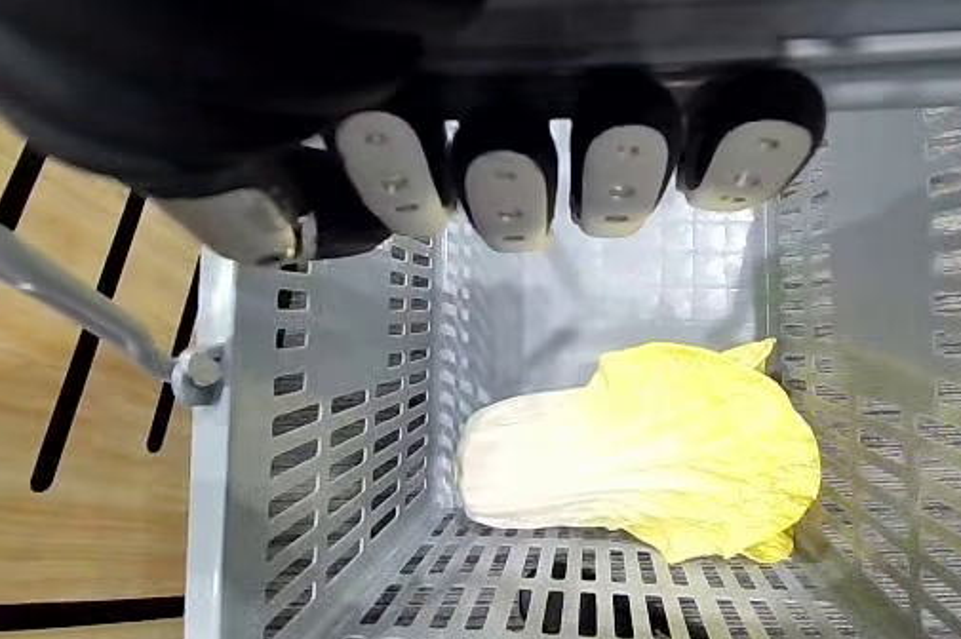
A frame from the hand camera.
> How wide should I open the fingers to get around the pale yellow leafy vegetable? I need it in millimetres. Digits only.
104
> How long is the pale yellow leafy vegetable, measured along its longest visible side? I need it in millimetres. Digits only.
193
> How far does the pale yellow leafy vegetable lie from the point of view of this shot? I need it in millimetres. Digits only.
314
